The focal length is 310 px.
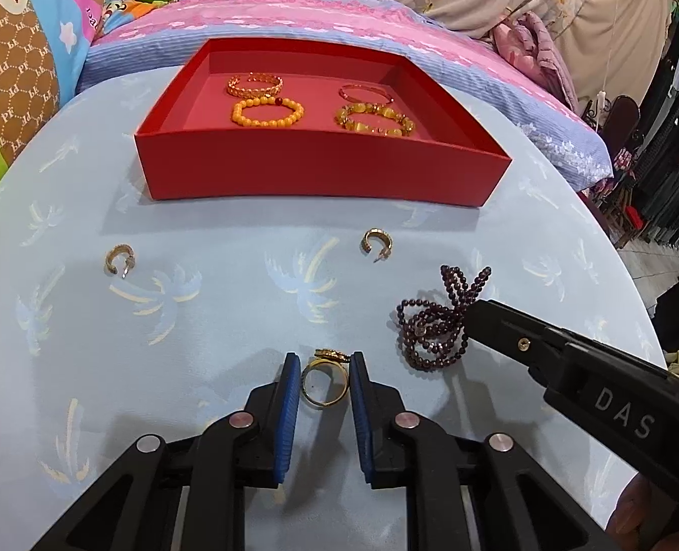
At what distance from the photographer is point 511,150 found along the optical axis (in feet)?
1.050

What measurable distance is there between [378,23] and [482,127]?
0.603m

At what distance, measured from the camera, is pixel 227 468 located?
57 mm

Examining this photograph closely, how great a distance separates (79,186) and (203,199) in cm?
10.8

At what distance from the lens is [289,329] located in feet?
0.460

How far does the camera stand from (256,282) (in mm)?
150

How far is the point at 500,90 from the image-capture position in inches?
18.37

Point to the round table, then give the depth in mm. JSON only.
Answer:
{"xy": [71, 357], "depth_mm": 104}

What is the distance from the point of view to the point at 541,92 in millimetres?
663

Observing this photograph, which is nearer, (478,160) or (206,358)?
(206,358)

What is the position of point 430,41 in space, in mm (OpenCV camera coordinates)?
(226, -556, 560)

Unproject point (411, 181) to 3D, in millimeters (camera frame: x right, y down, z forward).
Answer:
(47, -61, 192)

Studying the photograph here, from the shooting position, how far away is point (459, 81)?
0.451m

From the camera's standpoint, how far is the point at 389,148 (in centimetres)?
16.6

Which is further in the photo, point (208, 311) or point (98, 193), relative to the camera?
point (98, 193)

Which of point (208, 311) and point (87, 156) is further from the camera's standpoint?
point (87, 156)

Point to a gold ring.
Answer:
(324, 380)

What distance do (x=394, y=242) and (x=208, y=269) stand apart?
107 mm

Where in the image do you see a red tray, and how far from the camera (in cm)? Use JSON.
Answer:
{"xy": [323, 175], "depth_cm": 17.7}

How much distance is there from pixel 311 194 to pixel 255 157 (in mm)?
46
